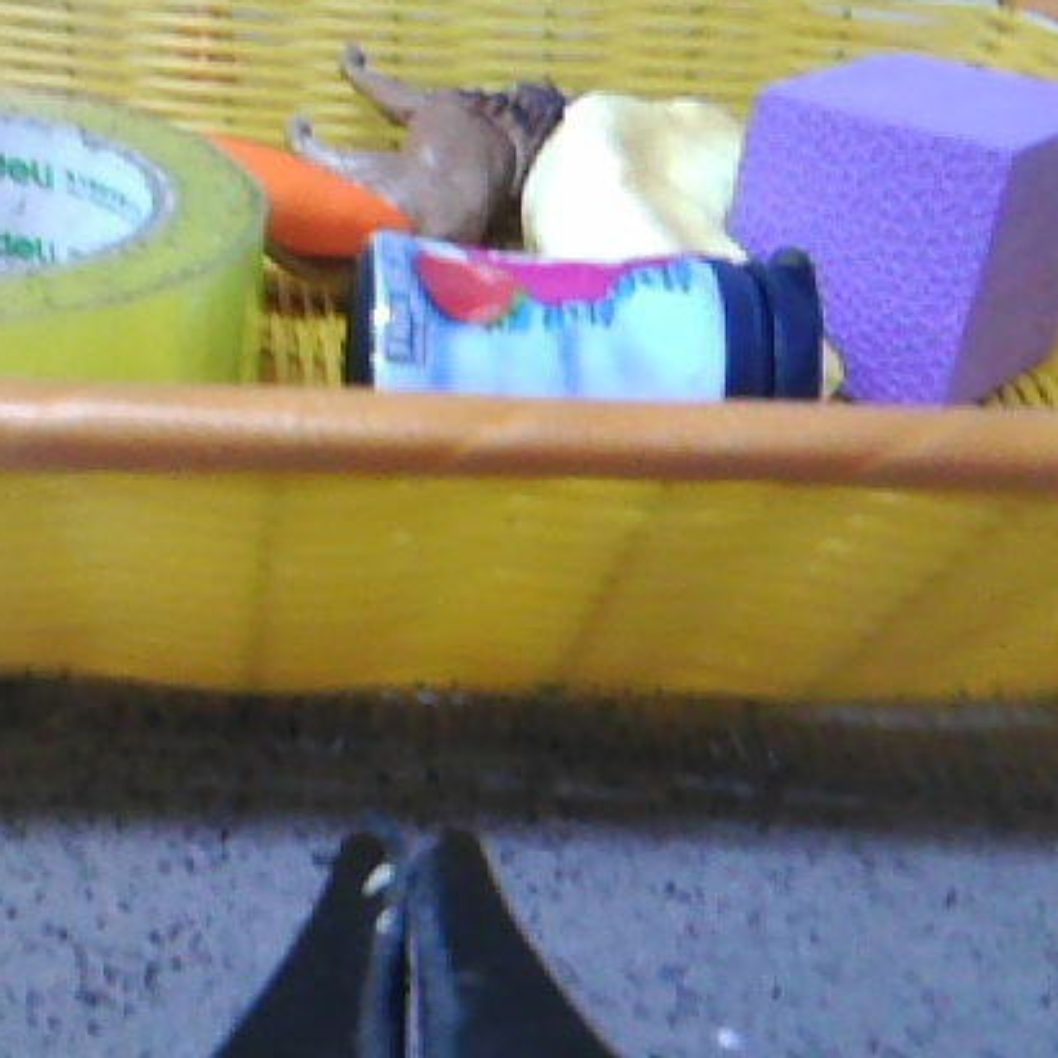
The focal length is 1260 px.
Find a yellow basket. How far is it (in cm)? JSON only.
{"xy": [285, 532], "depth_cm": 15.3}
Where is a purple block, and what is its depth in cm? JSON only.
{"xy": [940, 184], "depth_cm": 25.6}
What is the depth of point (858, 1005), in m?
0.17
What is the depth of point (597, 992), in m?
0.17
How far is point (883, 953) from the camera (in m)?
0.18
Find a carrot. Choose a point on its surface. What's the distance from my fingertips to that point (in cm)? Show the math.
Where the fingertips would meet: pixel (414, 920), depth ≈ 11.7 cm
Carrot: pixel (326, 215), depth ≈ 28.9 cm
Ahead = object depth − fingertip depth = 28.9 − 11.7 = 17.2 cm
Right of the fingertips ≈ -1.9 cm
Down from the fingertips ≈ -11.4 cm
Total distance = √(ahead² + right² + down²) = √(17.2² + (-1.9)² + (-11.4)²) = 20.7 cm
